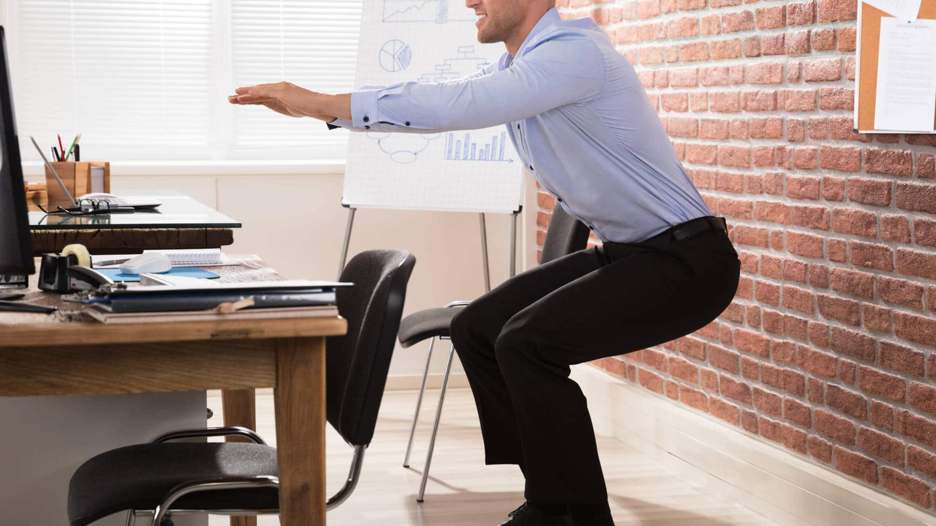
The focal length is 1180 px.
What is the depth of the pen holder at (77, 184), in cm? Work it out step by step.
Edges: (45, 183), (110, 183)
True size ~ 19.4 cm
Size in the image = 110 - 45 = 65 px
Depth = focal length * true size / size in the image = 1180 * 19.4 / 65 = 352.2 cm
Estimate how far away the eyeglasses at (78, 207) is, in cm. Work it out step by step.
Edges: (38, 207), (134, 207)
True size ~ 25.7 cm
Size in the image = 134 - 38 = 96 px
Depth = focal length * true size / size in the image = 1180 * 25.7 / 96 = 315.9 cm
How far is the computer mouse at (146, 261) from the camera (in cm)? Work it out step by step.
Edges: (121, 266), (172, 264)
True size ~ 9.2 cm
Size in the image = sqrt((172 - 121)**2 + (266 - 264)**2) = 51 px
Depth = focal length * true size / size in the image = 1180 * 9.2 / 51 = 212.9 cm
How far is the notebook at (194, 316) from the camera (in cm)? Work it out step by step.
Edges: (89, 316), (338, 314)
True size ~ 33.2 cm
Size in the image = sqrt((338 - 89)**2 + (316 - 314)**2) = 249 px
Depth = focal length * true size / size in the image = 1180 * 33.2 / 249 = 157.3 cm
